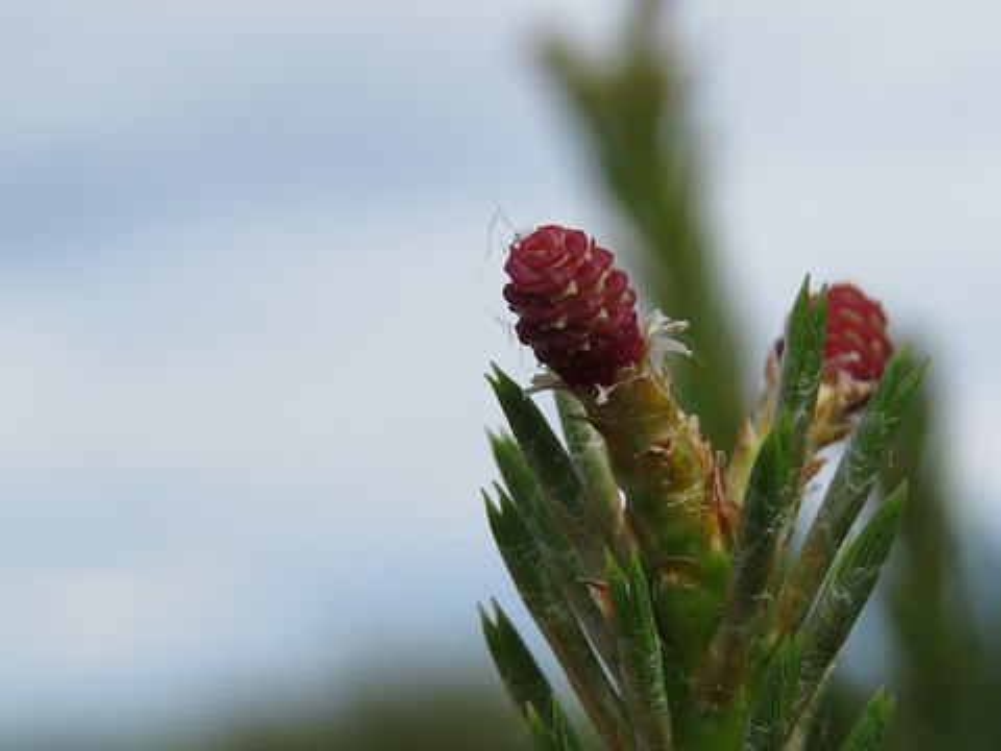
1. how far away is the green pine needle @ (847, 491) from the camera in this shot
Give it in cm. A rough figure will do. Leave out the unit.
11
